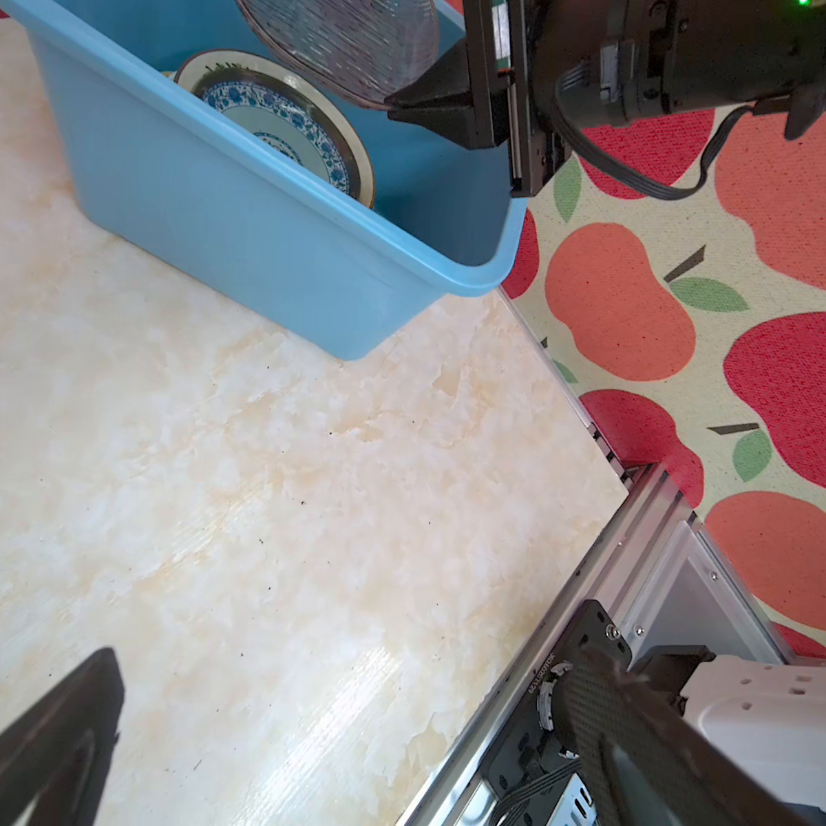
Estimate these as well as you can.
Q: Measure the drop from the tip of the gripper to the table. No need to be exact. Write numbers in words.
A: twenty-eight centimetres
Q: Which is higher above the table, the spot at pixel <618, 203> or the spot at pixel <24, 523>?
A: the spot at pixel <618, 203>
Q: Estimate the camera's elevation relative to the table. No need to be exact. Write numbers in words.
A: thirty-eight centimetres
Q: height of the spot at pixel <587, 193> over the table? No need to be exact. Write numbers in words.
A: eleven centimetres
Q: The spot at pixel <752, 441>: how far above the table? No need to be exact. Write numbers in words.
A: ten centimetres
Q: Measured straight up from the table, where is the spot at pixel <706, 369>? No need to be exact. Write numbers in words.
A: eleven centimetres
